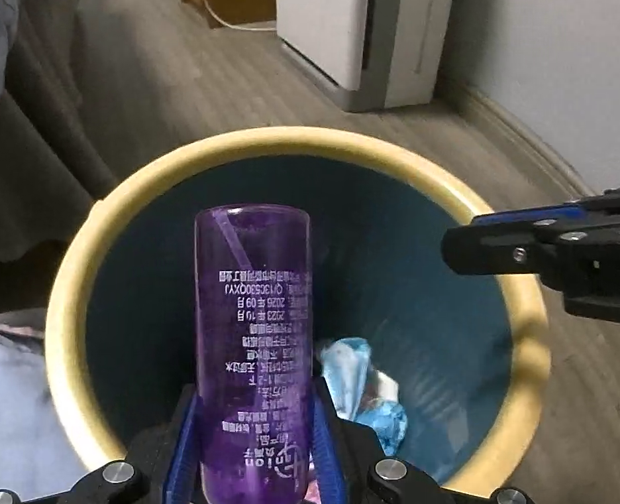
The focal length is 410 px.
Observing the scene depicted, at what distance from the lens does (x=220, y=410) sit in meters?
0.092

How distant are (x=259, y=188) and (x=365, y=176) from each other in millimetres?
74

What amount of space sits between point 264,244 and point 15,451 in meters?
0.170

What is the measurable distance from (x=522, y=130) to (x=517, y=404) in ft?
2.383

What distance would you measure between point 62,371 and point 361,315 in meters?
0.260

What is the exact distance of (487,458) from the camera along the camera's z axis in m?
0.143

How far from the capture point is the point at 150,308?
24.7 centimetres

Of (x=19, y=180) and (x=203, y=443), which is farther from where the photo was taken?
(x=19, y=180)

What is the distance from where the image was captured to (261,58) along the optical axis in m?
0.977

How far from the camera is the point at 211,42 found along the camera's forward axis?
105.9 centimetres

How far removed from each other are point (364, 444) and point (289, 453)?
0.020m

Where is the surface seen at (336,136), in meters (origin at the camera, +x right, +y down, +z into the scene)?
(0.019, -0.079, 0.273)

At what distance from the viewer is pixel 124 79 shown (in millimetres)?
895

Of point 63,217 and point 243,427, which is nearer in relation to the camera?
point 243,427

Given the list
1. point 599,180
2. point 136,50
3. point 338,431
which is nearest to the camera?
point 338,431

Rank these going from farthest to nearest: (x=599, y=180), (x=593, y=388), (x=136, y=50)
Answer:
(x=136, y=50) > (x=599, y=180) > (x=593, y=388)

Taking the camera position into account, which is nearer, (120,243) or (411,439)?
(120,243)

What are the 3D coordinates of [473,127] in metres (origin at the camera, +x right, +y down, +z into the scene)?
(0.369, -0.280, 0.830)

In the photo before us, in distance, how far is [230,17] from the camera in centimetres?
112.8

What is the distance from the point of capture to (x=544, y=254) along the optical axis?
103mm

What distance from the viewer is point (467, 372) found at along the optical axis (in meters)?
0.239

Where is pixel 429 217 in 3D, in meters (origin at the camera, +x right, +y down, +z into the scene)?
(0.080, -0.024, 0.266)

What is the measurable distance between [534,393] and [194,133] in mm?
713
